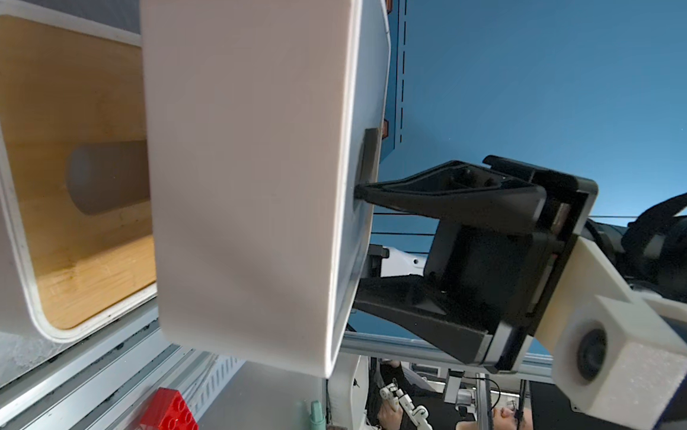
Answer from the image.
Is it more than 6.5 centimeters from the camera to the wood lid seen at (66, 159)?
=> yes
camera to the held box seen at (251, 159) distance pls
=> 11.0 centimeters
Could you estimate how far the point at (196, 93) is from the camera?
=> 11.0 centimeters
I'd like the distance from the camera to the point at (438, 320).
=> 21.3 centimeters
